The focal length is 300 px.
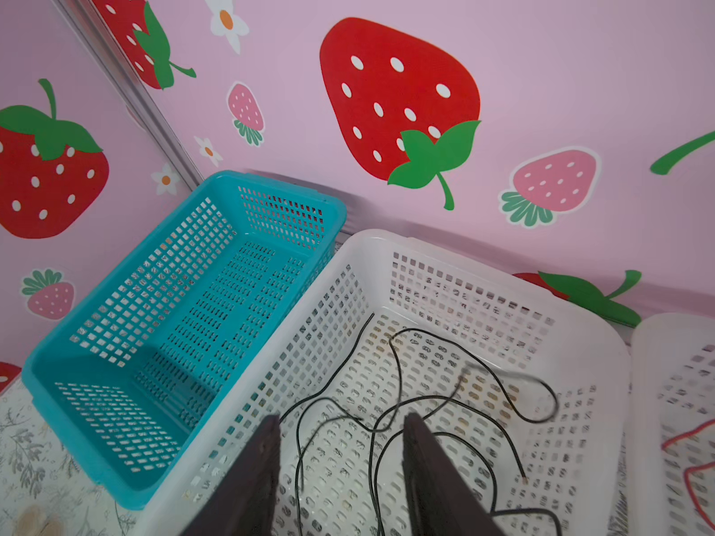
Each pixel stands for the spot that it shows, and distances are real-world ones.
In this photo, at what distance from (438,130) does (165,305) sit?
437 millimetres

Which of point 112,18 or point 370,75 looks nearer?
point 370,75

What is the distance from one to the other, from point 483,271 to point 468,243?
0.369 feet

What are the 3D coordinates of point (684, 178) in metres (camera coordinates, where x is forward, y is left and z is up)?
(0.247, -0.254, 0.065)

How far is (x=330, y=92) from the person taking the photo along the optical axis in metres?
0.34

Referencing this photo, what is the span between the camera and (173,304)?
1.477 ft

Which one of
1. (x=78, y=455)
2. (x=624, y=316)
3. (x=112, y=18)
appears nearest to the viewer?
(x=78, y=455)

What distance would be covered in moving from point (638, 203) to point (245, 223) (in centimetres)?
50.4

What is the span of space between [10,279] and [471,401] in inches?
27.13

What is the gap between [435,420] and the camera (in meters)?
0.32

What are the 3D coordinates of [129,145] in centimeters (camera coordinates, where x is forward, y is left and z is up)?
(53.4, 42.8, 21.5)

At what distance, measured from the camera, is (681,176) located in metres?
0.25

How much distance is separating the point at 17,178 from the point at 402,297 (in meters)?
0.59

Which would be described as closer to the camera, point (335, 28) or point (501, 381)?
point (335, 28)

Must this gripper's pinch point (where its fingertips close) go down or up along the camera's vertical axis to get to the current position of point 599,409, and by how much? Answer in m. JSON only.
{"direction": "down", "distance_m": 0.048}

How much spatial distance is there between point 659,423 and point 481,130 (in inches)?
9.94

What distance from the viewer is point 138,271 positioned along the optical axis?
1.320 feet

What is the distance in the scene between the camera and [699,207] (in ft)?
0.84

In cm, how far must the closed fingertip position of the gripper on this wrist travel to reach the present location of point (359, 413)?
26.1

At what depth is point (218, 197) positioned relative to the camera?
47.7cm

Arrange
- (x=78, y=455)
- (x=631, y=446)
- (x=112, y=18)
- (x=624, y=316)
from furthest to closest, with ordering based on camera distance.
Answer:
(x=112, y=18), (x=624, y=316), (x=78, y=455), (x=631, y=446)

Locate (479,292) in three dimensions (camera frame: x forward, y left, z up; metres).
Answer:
(0.311, -0.122, -0.023)

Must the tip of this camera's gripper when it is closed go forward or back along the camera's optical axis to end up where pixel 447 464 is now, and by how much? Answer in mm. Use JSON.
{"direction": "back", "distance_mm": 22}

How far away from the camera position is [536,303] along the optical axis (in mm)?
280

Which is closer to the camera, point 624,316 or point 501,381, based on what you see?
point 501,381

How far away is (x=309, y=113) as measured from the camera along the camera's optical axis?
0.38m

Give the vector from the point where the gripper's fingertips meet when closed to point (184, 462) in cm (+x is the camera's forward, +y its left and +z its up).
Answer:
(14.6, 13.5, -10.0)
